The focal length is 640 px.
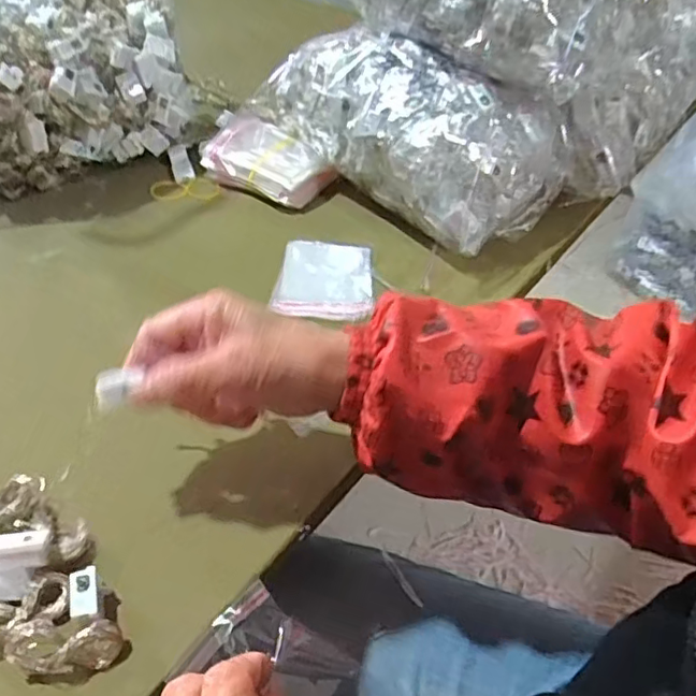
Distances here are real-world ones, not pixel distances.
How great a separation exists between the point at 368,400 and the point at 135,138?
0.426 m

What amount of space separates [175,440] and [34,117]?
0.327 m

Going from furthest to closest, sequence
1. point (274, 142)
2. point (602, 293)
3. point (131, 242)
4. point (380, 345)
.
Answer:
1. point (602, 293)
2. point (274, 142)
3. point (131, 242)
4. point (380, 345)

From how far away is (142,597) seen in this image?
324 mm

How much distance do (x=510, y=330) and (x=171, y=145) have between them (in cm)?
44.7

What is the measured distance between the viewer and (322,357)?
327 mm

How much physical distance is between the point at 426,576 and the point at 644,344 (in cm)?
22.3

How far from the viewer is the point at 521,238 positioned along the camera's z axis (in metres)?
0.564

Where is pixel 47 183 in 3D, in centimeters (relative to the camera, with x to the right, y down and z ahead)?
(-28.1, -15.2, 59.5)

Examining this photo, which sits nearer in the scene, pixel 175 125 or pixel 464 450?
pixel 464 450

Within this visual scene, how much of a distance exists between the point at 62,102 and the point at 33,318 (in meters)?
0.194

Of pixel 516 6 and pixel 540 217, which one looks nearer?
pixel 516 6

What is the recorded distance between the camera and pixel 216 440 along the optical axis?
395mm

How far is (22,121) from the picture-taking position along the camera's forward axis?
1.749 ft

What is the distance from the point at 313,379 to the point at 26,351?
0.251 meters

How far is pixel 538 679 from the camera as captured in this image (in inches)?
15.00

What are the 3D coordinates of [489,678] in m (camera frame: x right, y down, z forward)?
(0.087, 0.205, 0.382)

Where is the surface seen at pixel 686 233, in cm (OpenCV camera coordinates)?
(65.1, -21.5, 128.5)

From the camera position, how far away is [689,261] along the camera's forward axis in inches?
51.32

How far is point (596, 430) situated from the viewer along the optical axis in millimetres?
314

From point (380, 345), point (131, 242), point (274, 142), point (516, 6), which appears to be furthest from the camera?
point (274, 142)

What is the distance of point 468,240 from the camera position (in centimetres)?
50.7

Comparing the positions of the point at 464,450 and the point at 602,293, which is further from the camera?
the point at 602,293
